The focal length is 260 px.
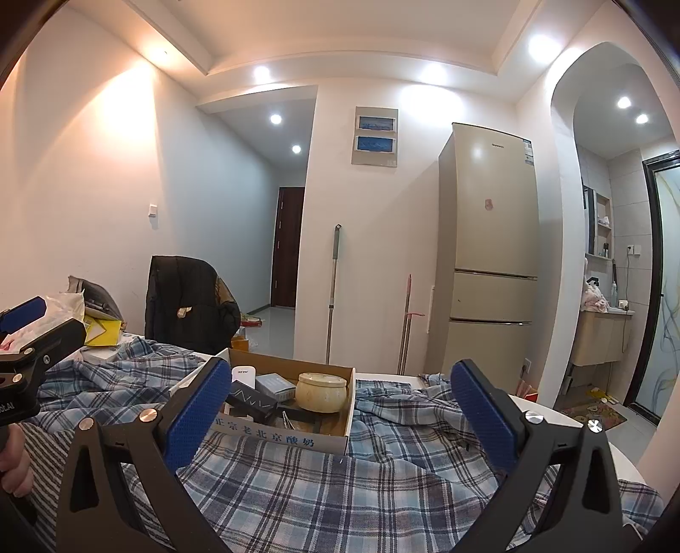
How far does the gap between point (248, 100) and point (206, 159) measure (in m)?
0.794

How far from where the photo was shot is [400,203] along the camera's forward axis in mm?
1693

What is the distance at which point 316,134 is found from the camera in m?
1.734

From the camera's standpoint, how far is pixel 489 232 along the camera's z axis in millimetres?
1159

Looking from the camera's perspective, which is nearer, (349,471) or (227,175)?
(349,471)

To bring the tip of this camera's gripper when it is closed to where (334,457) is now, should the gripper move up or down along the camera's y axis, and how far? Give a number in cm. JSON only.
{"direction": "down", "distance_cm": 15.3}

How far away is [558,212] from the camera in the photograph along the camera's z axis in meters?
1.169

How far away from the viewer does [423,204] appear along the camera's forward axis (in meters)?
1.670

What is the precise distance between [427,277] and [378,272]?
339 millimetres

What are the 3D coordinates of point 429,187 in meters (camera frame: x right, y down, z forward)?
(0.634, -0.672, 1.653)

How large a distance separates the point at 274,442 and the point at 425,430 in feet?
0.676

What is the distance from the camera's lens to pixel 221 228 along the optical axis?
9.348 feet

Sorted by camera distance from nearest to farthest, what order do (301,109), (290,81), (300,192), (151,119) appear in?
(151,119) < (290,81) < (301,109) < (300,192)

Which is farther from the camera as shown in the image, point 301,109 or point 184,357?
point 301,109

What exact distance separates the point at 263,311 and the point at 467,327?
137.75 inches

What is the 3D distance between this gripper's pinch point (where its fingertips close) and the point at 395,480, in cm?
20.1

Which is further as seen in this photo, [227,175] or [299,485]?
[227,175]

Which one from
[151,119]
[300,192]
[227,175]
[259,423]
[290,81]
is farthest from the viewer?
[300,192]

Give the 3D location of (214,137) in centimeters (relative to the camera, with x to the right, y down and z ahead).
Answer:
(-137.4, -162.3, 232.1)

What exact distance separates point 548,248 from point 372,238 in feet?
4.059

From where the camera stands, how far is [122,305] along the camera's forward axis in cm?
145.0

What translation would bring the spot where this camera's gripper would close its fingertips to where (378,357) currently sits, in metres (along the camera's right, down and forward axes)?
(0.274, 0.474, 1.640)

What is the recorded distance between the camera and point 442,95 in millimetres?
1566

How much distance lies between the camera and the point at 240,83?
1.697m

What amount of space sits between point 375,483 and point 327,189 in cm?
177.7

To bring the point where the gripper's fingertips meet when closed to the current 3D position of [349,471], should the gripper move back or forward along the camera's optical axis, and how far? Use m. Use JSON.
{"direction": "forward", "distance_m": 0.098}

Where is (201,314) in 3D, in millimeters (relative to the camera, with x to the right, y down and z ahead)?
(-810, 179, 1384)
